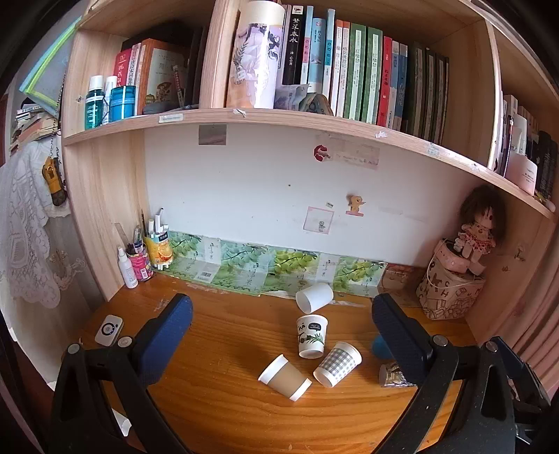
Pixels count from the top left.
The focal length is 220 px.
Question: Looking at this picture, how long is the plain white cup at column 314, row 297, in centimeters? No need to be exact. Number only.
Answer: 10

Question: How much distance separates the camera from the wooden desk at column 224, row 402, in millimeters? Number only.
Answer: 306

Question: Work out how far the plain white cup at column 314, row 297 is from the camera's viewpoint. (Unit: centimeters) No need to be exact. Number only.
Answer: 53

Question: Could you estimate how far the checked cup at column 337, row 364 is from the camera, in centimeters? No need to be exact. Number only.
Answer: 35

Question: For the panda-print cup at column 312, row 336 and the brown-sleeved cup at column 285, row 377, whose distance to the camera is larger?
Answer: panda-print cup

